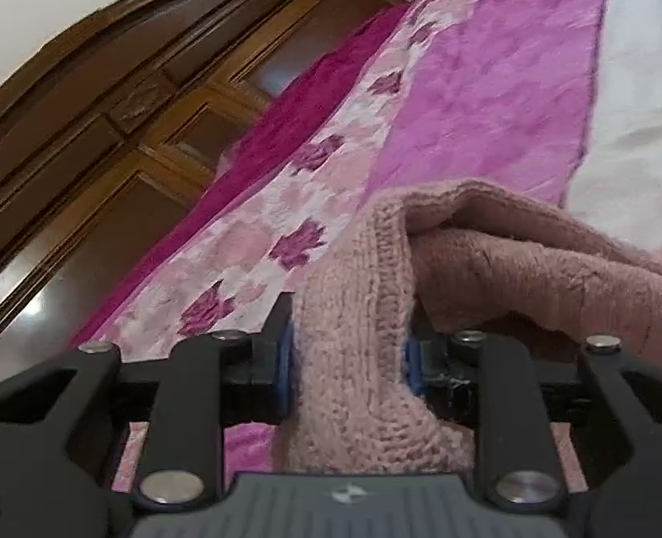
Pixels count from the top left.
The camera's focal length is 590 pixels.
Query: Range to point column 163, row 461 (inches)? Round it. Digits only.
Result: 3
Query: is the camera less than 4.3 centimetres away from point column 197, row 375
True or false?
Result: False.
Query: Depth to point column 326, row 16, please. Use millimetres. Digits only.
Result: 1640
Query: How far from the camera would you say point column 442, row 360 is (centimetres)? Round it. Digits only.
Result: 11
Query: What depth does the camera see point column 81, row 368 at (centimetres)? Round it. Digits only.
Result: 9
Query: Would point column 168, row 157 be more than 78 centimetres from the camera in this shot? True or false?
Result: True.
